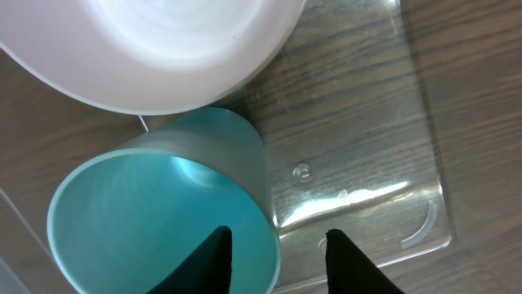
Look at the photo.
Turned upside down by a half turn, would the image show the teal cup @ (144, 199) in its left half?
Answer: no
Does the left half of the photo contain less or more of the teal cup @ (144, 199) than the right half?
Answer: more
